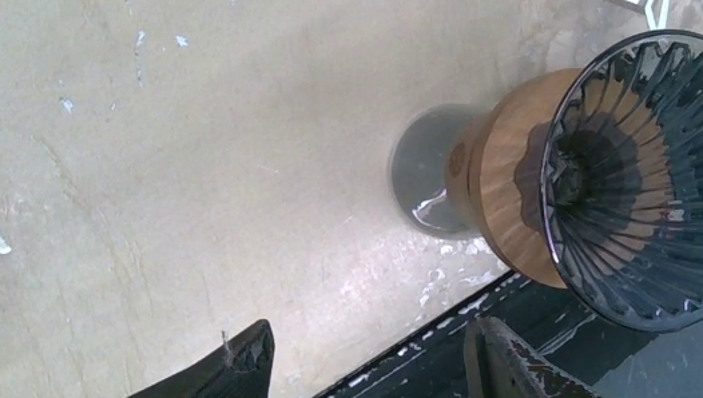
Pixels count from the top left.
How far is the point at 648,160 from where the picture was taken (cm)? 24.0 centimeters
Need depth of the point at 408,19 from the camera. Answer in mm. 378 millimeters
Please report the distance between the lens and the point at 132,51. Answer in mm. 342 millimeters
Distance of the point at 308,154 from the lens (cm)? 36.8 centimeters
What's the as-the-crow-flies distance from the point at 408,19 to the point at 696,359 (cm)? 35.7 centimeters
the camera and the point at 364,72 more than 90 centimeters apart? no
